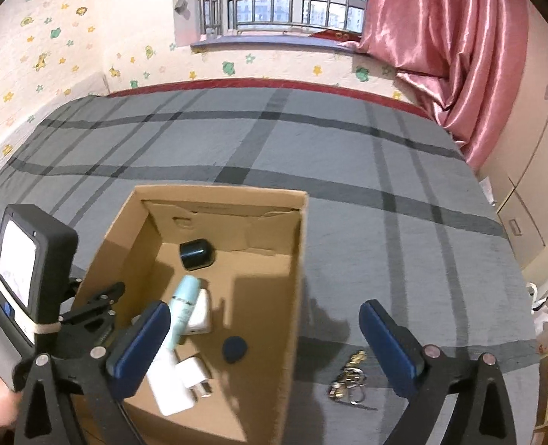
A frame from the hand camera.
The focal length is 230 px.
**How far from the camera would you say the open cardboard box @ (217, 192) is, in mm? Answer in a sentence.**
The camera is separated from the open cardboard box @ (217, 192) by 248 millimeters.

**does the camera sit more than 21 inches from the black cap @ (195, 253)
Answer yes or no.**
no

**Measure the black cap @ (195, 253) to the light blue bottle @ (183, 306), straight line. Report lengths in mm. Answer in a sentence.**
The Euclidean distance from the black cap @ (195, 253) to the light blue bottle @ (183, 306) measures 79 millimeters.

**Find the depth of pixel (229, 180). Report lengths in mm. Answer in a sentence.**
The distance between the lens and pixel (229, 180) is 437 millimeters.

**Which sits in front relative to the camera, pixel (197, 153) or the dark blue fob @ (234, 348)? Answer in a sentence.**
Between the dark blue fob @ (234, 348) and pixel (197, 153), the nearer to the camera turns out to be the dark blue fob @ (234, 348).

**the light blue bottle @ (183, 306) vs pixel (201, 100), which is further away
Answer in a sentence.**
In this photo, of the light blue bottle @ (183, 306) and pixel (201, 100), the more distant one is pixel (201, 100).

